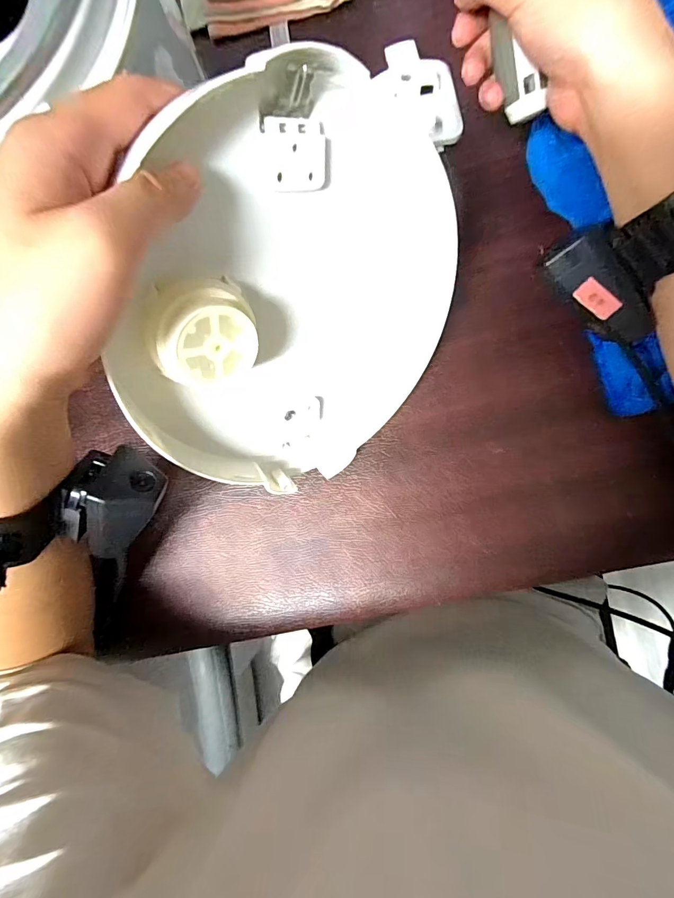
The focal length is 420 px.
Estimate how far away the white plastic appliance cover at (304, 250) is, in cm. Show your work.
Edges: (284, 45), (284, 495)
Physical span ≈ 25.1 cm
Span in the image = 495 - 45 = 450 px
Distance from the camera = focal length * physical span / span in the image = 420 * 25.1 / 450 = 23.4 cm
